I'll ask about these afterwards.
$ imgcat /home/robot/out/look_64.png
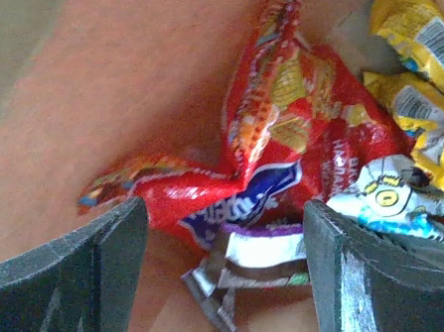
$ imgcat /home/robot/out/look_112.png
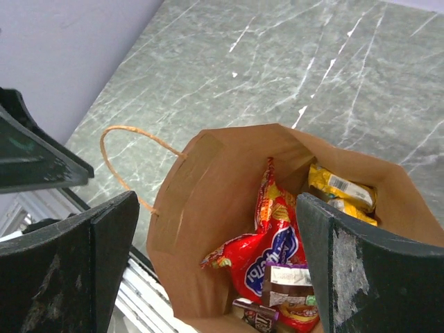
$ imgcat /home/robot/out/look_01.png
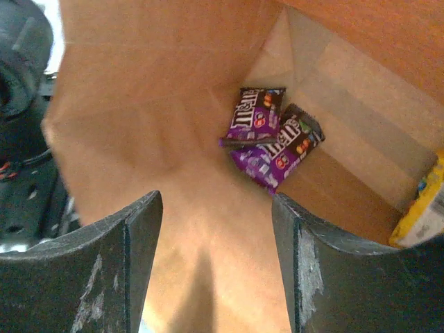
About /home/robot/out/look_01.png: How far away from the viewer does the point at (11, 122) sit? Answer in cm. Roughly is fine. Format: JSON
{"value_cm": 20}
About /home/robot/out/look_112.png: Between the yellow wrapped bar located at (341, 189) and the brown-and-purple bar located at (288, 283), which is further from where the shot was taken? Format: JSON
{"value": "yellow wrapped bar"}
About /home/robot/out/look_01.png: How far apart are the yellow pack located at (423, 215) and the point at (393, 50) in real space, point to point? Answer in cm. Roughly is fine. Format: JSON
{"value_cm": 16}
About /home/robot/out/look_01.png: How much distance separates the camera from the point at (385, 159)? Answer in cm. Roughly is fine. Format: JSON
{"value_cm": 30}
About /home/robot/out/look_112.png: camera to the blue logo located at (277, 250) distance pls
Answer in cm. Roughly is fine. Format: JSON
{"value_cm": 38}
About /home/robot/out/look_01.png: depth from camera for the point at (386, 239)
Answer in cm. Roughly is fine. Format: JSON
{"value_cm": 28}
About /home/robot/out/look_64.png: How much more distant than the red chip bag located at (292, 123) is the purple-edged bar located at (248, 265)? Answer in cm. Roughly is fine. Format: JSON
{"value_cm": 6}
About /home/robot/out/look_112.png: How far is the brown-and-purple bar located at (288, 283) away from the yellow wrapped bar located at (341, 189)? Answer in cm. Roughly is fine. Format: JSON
{"value_cm": 17}
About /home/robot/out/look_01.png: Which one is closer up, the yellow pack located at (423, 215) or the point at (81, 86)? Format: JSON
{"value": "point at (81, 86)"}
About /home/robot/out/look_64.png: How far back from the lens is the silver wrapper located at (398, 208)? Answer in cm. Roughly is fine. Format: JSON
{"value_cm": 22}
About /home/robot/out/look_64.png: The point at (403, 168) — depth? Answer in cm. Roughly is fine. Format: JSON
{"value_cm": 23}
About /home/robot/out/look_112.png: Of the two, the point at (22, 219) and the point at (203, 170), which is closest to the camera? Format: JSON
{"value": "point at (203, 170)"}
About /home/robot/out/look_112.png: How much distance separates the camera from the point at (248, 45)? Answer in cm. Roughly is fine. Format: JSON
{"value_cm": 62}
